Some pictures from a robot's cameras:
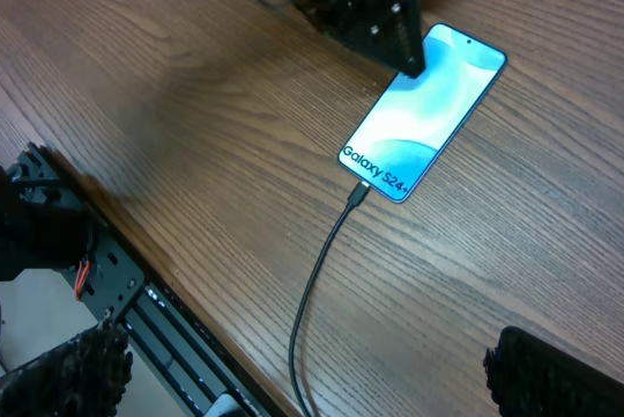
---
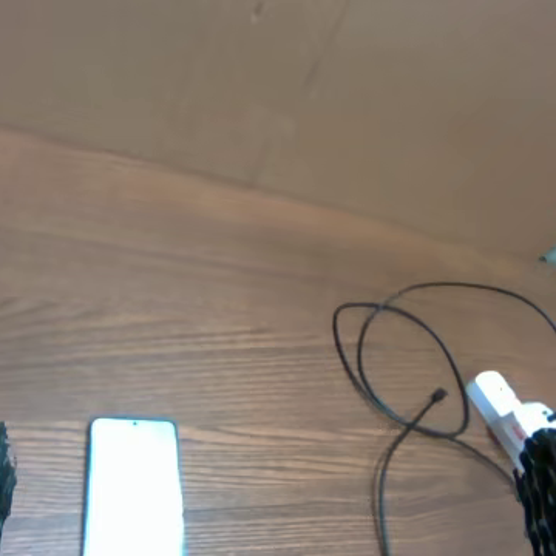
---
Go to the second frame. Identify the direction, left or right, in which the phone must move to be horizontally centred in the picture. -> Right
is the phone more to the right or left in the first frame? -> Right
